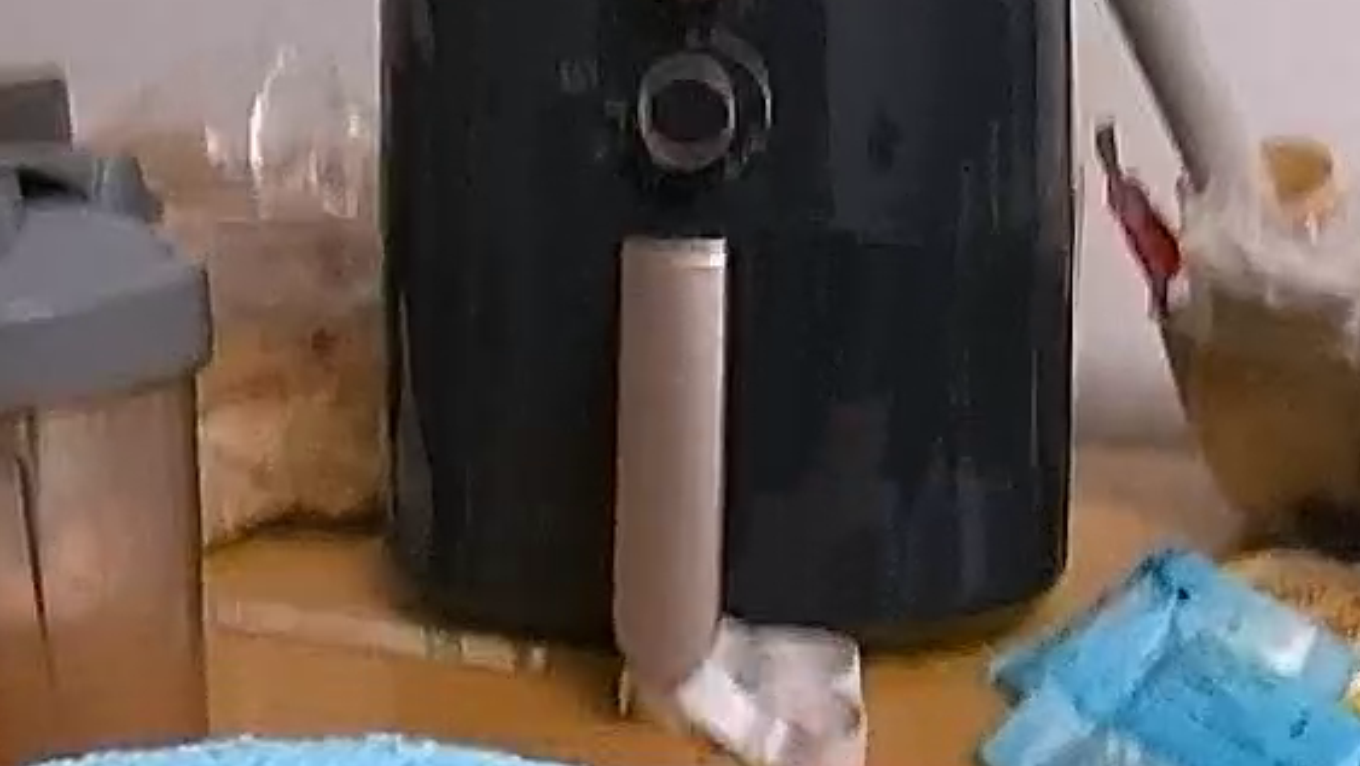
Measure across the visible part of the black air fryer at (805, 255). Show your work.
Physical size ≈ 25.2 cm
Edge pixels: (387, 263), (1071, 251)
Size in pixels = sqrt((1071 - 387)^2 + (263 - 251)^2) = 684 px
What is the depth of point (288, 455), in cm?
86.8
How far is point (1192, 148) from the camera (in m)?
0.722
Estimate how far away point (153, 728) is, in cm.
44.1
